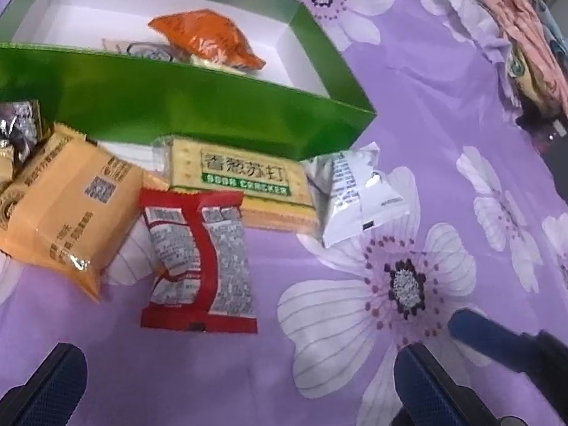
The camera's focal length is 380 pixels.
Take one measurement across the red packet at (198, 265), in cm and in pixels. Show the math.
Actual span ~ 7.9 cm
Opposite edges: (197, 193), (199, 331)
Span in the image = sqrt((199 - 197)**2 + (331 - 193)**2) = 138 px
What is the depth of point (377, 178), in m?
0.250
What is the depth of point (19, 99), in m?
0.187
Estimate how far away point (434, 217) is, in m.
0.348
